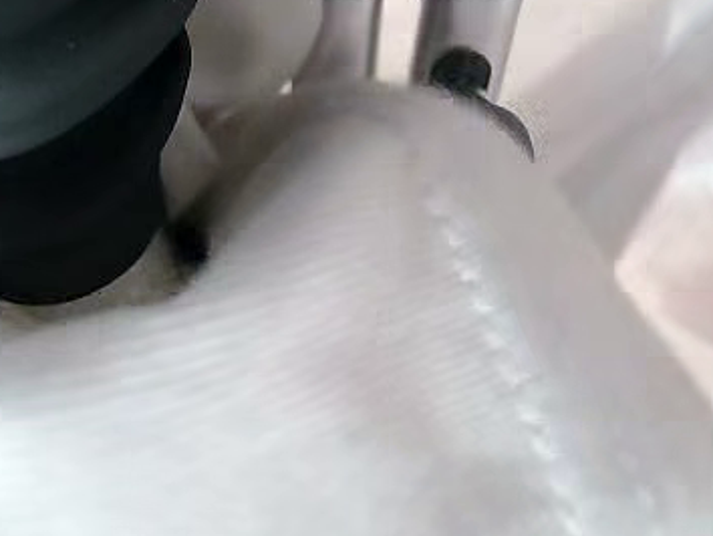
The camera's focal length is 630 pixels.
Of the surface at x=500, y=21 and the surface at x=611, y=319, the camera is farther from the surface at x=500, y=21.
Along the camera's viewing axis, the surface at x=438, y=528 is 7 cm out.
From where the picture was taken, the surface at x=341, y=129 is about 8 cm away.
The camera depth at the surface at x=532, y=347 is 7 cm.
The surface at x=35, y=367 is at a depth of 6 cm.
